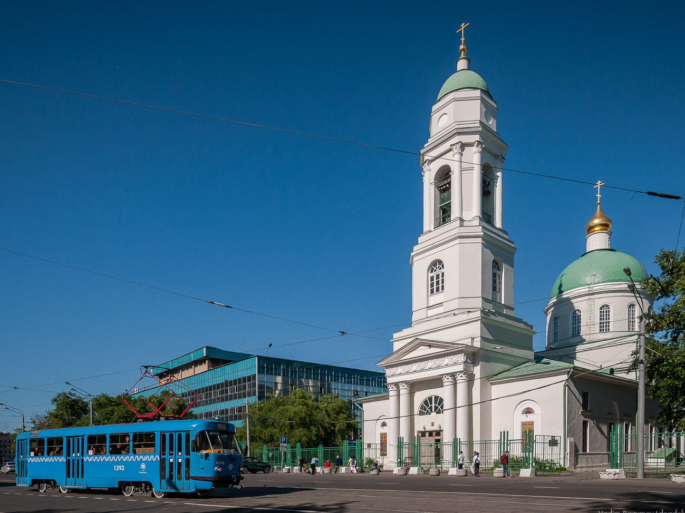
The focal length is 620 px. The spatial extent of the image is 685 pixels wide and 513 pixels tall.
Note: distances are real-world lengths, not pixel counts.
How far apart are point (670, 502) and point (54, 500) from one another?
671 inches

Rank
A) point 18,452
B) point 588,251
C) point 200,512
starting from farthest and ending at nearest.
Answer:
1. point 588,251
2. point 18,452
3. point 200,512

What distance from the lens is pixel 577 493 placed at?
651 inches

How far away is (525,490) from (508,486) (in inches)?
89.8

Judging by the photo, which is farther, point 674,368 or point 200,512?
point 674,368

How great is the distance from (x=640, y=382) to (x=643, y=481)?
504 centimetres

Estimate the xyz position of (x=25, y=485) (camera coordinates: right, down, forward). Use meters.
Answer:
(-13.80, 10.00, 27.30)

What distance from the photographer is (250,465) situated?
43616 mm

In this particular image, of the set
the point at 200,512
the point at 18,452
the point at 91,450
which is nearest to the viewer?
the point at 200,512

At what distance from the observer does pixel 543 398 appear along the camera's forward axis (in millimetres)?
35894

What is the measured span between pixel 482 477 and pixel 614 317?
26292 millimetres

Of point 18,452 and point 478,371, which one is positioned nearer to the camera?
point 18,452

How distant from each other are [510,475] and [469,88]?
27.3 m

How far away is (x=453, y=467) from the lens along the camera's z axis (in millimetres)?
34406

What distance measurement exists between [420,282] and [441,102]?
1359cm

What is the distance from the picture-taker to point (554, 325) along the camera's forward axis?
54.3 metres

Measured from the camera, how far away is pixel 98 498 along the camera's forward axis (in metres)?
19.5

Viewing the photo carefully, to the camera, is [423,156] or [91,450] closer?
[91,450]

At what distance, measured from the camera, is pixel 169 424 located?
64.0 ft

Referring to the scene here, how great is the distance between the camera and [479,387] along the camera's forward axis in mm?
38813

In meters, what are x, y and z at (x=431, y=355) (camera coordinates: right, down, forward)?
(5.78, 6.40, 40.20)

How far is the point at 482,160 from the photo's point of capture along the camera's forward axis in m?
44.0

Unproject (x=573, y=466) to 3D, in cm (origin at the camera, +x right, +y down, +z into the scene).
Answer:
(1246, 1132, 3335)
